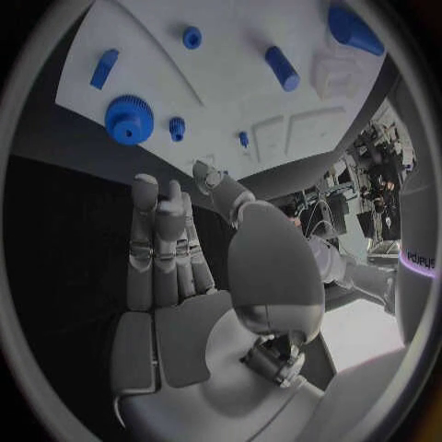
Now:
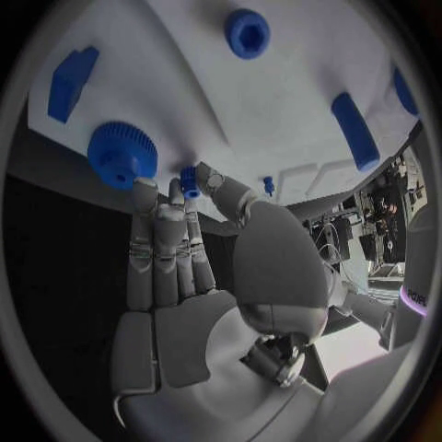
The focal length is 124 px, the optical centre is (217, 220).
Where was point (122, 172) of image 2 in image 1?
[130, 128]
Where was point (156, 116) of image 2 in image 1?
[152, 90]
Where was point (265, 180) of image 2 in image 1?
[240, 135]
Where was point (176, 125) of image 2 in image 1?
[166, 95]
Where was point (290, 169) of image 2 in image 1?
[260, 123]
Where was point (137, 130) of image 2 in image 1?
[140, 100]
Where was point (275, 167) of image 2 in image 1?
[246, 121]
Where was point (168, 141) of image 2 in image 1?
[161, 107]
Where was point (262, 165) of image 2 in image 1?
[234, 120]
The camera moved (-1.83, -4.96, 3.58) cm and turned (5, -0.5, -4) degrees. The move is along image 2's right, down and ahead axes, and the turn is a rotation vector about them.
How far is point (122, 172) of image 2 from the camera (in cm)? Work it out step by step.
In image 1: (130, 128)
Lens distortion: too large to triangulate
Estimated depth ≈ 7.5 cm
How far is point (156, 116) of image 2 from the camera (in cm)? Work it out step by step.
In image 1: (152, 90)
Lens distortion: too large to triangulate
Estimated depth ≈ 6.6 cm
